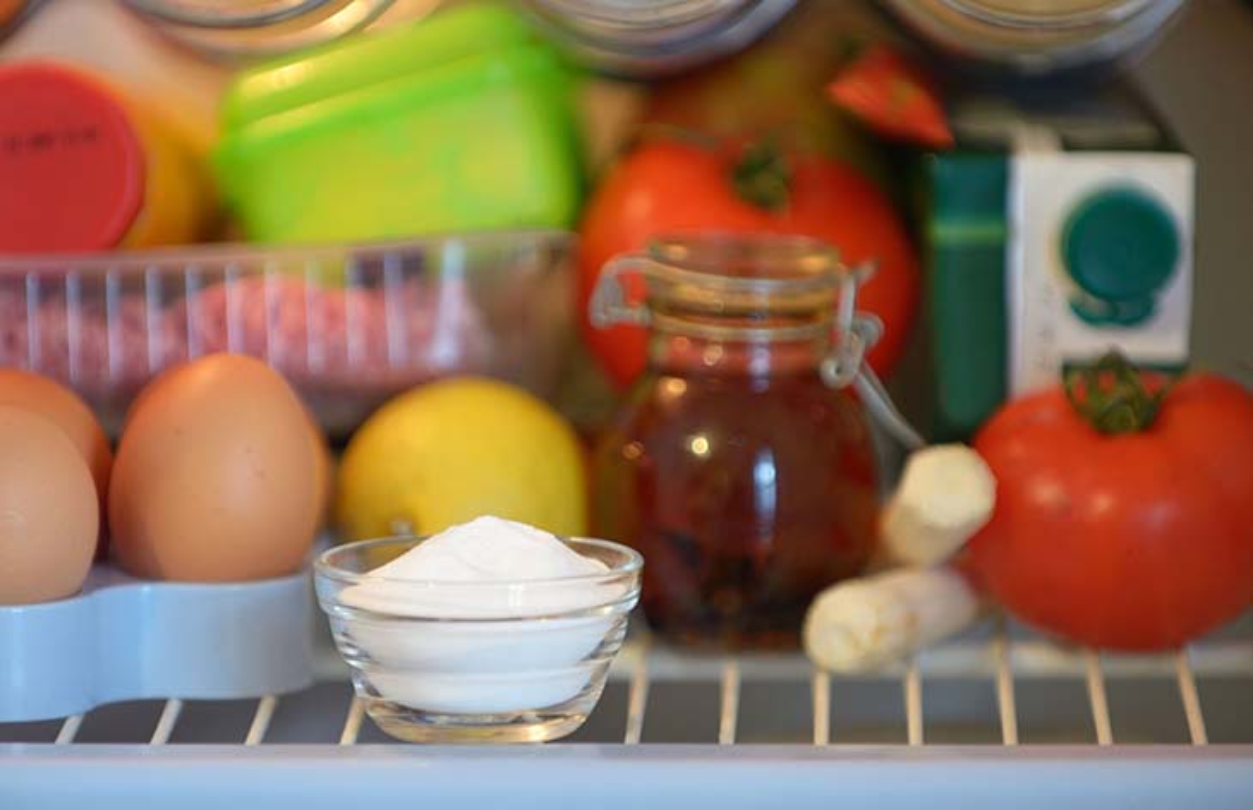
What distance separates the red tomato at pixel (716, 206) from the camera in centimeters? 73.5 centimeters
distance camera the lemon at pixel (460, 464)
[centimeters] 68.4 centimeters
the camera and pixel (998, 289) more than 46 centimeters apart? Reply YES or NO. YES
